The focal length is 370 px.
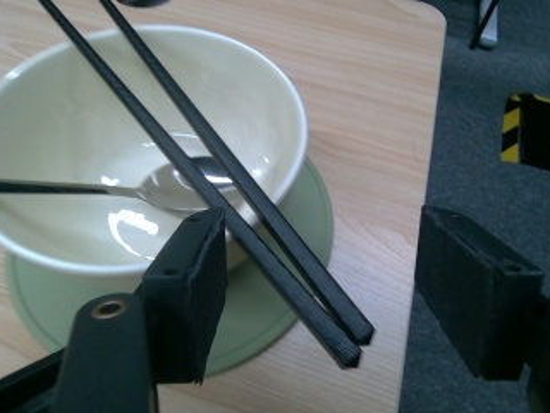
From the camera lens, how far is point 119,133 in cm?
18.6

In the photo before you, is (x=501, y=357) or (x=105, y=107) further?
(x=105, y=107)

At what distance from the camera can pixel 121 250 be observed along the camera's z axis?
16.5cm

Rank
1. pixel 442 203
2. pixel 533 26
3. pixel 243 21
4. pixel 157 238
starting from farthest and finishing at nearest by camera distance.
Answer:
1. pixel 533 26
2. pixel 442 203
3. pixel 243 21
4. pixel 157 238

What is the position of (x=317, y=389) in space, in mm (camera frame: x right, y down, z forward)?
(18, 77, 157)

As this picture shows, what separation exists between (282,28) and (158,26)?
15.2 cm

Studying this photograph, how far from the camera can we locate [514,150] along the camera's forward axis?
1125 mm

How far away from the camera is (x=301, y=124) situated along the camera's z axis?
0.141 meters

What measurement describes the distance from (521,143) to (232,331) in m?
1.277

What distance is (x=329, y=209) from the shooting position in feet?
0.669

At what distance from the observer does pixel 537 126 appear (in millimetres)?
1175

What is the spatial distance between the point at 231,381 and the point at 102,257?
0.242ft

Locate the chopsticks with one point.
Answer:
[270,228]

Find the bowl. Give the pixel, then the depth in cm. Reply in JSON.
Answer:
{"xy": [81, 121], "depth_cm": 17.2}

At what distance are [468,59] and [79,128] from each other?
5.041 ft

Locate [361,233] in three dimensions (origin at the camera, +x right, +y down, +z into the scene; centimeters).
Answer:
(4.7, 1.4, 19.9)

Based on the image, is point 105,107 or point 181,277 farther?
point 105,107

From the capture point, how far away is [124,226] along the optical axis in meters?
0.172

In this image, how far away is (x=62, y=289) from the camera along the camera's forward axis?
0.564 feet
